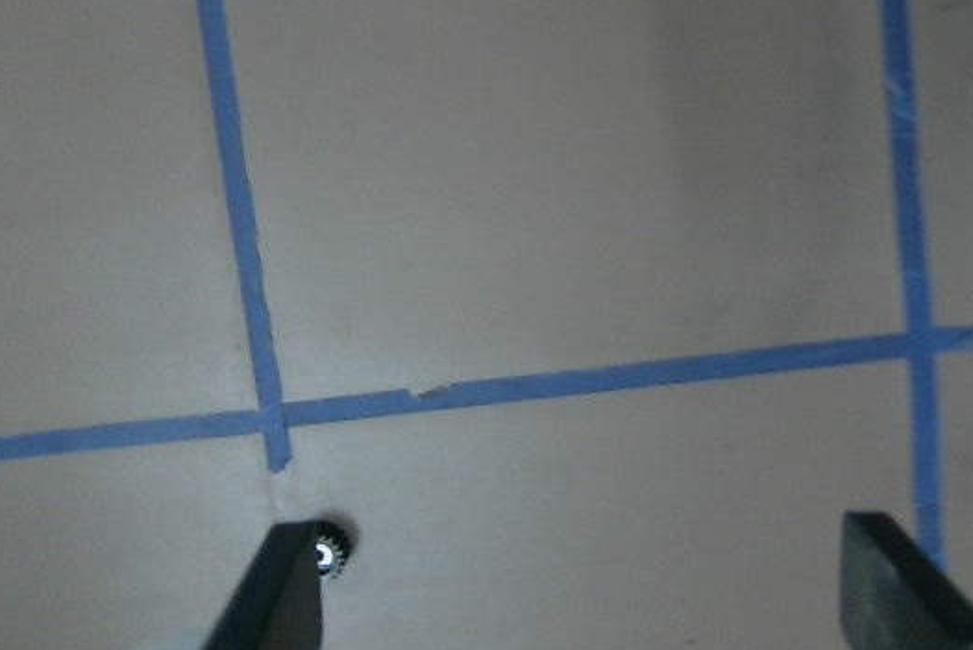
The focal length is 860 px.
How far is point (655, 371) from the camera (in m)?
0.361
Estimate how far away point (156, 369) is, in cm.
37.3
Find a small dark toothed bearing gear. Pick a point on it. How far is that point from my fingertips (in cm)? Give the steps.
Where the fingertips would meet: pixel (573, 537), depth ≈ 16.0 cm
Small dark toothed bearing gear: pixel (332, 541), depth ≈ 37.6 cm
Ahead = object depth - fingertip depth = 37.6 - 16.0 = 21.6 cm
Right of the fingertips ≈ -9.0 cm
Down from the fingertips ≈ 7.9 cm
Straight-line distance = √(ahead² + right² + down²) = √(21.6² + (-9.0)² + 7.9²) = 24.7 cm
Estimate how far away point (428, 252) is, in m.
0.360
